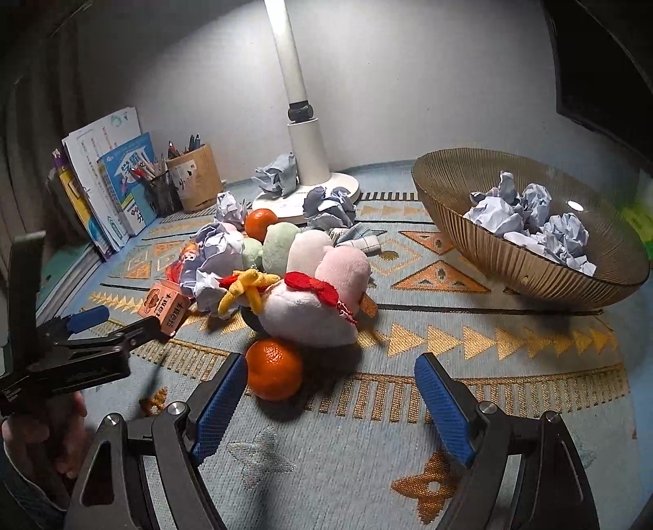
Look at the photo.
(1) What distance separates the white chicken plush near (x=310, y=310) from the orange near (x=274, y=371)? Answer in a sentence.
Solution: distance from the white chicken plush near (x=310, y=310) to the orange near (x=274, y=371) is roughly 3.9 cm
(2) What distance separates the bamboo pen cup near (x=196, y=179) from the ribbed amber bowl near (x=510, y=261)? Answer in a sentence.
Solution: distance from the bamboo pen cup near (x=196, y=179) to the ribbed amber bowl near (x=510, y=261) is roughly 48.6 cm
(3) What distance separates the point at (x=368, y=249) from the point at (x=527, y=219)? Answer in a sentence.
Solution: distance from the point at (x=368, y=249) to the point at (x=527, y=219) is roughly 19.2 cm
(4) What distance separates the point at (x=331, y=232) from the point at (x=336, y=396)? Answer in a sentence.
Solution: distance from the point at (x=331, y=232) to the point at (x=336, y=396) is roughly 16.4 cm
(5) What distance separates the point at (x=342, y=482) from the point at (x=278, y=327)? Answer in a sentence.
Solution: distance from the point at (x=342, y=482) to the point at (x=278, y=327) is roughly 9.6 cm
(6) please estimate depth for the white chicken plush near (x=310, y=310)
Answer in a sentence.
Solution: In this image, the depth of the white chicken plush near (x=310, y=310) is roughly 13.0 cm.
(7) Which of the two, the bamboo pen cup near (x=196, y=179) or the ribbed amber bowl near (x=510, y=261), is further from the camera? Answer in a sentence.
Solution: Of the bamboo pen cup near (x=196, y=179) and the ribbed amber bowl near (x=510, y=261), the one with the larger depth is the bamboo pen cup.
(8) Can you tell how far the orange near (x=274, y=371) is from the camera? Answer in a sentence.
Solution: The distance between the lens and the orange near (x=274, y=371) is 13.0 cm.
